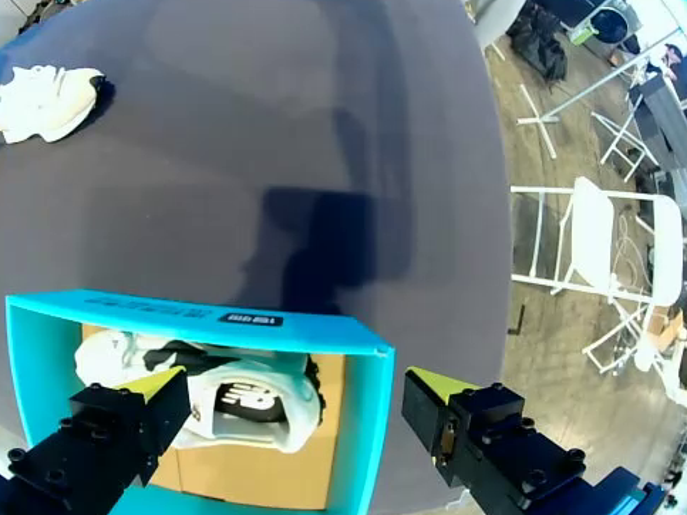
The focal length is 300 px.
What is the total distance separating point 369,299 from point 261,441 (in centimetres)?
19.8

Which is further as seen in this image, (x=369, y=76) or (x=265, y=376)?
(x=369, y=76)

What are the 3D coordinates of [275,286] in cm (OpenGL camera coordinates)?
(-7.7, -3.3, -33.4)

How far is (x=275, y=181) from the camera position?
13.43 inches

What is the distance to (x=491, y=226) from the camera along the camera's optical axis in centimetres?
38.8

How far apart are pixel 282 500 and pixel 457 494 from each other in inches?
11.40

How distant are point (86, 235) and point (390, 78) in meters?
0.480

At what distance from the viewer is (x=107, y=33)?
302 millimetres

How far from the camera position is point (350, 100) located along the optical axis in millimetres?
363

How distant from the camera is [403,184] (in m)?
0.367

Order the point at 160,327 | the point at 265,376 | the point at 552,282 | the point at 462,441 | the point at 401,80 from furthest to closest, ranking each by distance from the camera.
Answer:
1. the point at 552,282
2. the point at 401,80
3. the point at 265,376
4. the point at 160,327
5. the point at 462,441

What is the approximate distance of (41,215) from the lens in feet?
0.911

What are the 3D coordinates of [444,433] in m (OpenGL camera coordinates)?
(0.033, -0.053, -0.078)

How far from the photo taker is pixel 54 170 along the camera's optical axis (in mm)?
284

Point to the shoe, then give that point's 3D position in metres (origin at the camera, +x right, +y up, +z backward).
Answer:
(236, 409), at (-0.106, -0.159, -0.270)

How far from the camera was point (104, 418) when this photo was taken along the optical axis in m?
0.050

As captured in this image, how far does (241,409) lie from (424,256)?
0.903 ft

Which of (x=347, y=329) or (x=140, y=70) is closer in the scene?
(x=347, y=329)
